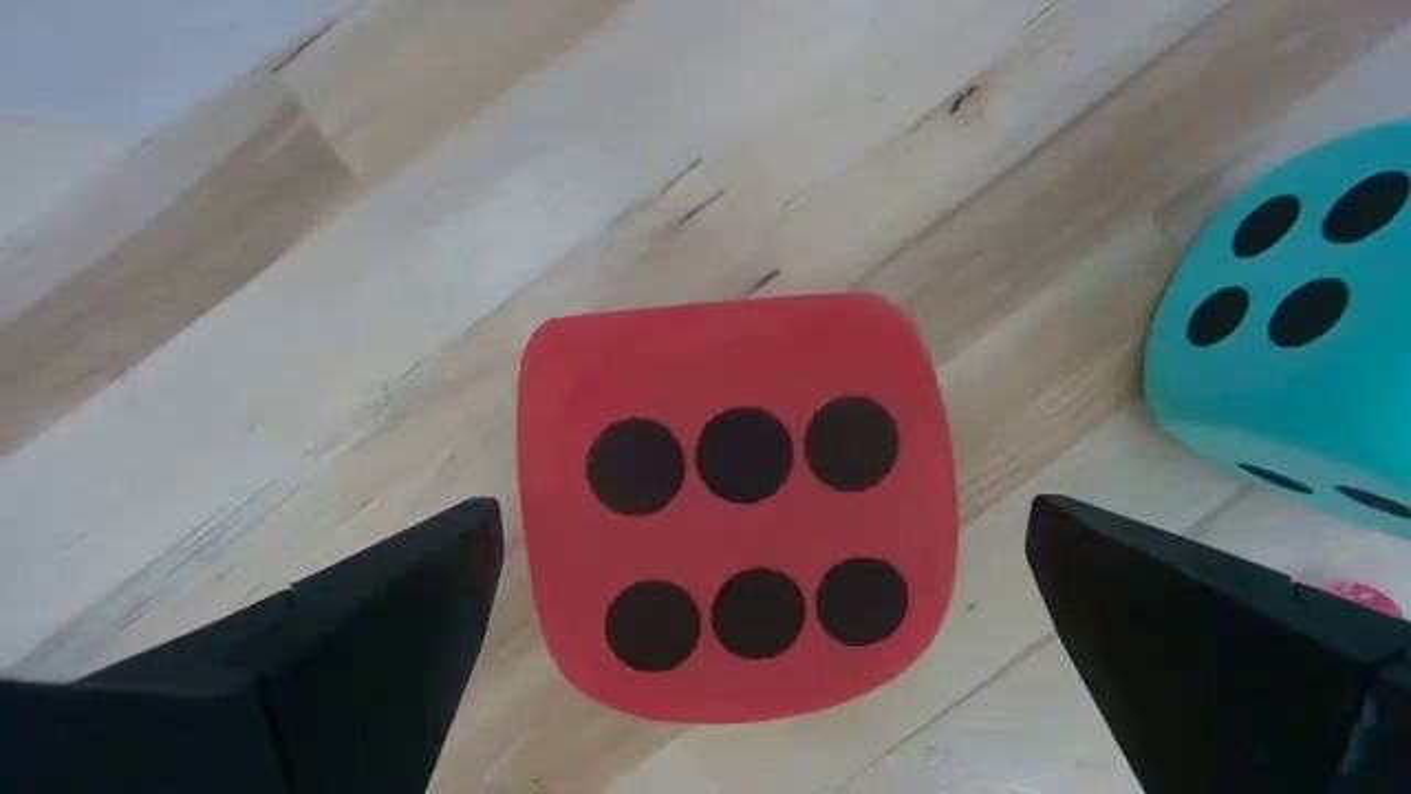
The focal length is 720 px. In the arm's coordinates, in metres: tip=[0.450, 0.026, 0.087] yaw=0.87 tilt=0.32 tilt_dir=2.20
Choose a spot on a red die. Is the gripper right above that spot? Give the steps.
Red die: pixel (735, 506)
Going straight down, the gripper lands at: (761, 511)
Error right in the image ≈ -0.005 m
Error up in the image ≈ 0.001 m
Image right, in the arm's axes = (cos(yaw), sin(yaw)) = (cos(0.87), sin(0.87)) = (0.645, 0.764)
Image up, in the arm's axes = (-sin(yaw), cos(yaw)) = (-0.764, 0.645)
Move = error right × image right + error up × image up = -0.005 × (0.645, 0.764) + 0.001 × (-0.764, 0.645) = (-0.004, -0.003) m
Target = tip + move = (0.450, 0.026) + (-0.004, -0.003) = (0.446, 0.023) m
Distance to move = √((-0.004)² + (-0.003)²) = 0.005 m
Lined up (within 0.02 m)? 0.005 < 0.02, so yes
